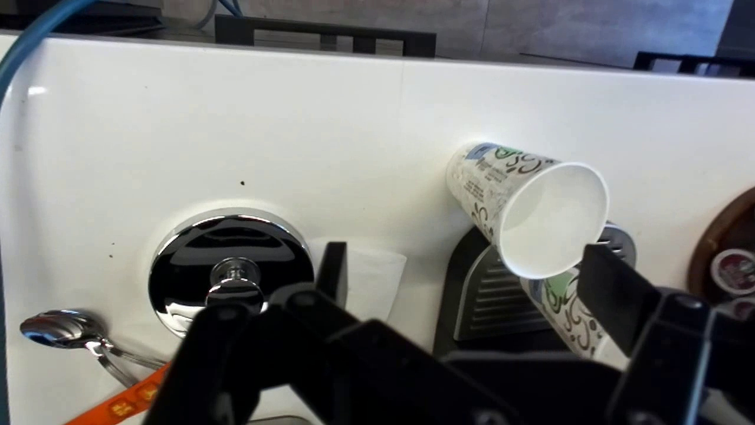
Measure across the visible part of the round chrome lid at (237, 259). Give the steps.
True span ~ 12.2 cm
Edge pixels: (148, 290), (301, 238)
Apparent span = sqrt((301 - 148)**2 + (290 - 238)**2) = 162 px
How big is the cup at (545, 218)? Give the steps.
True span ~ 10.7 cm
Edge pixels: (456, 198), (601, 231)
Apparent span = sqrt((601 - 456)**2 + (231 - 198)**2) = 149 px
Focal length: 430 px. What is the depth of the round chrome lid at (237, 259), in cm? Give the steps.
Distance = focal length * true span / apparent span = 430 * 12.2 / 162 = 32.4 cm
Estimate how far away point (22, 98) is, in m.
0.276
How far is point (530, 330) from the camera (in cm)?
45.4
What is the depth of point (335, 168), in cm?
35.3
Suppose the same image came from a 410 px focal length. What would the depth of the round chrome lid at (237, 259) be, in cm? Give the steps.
Distance = focal length * true span / apparent span = 410 * 12.2 / 162 = 30.9 cm
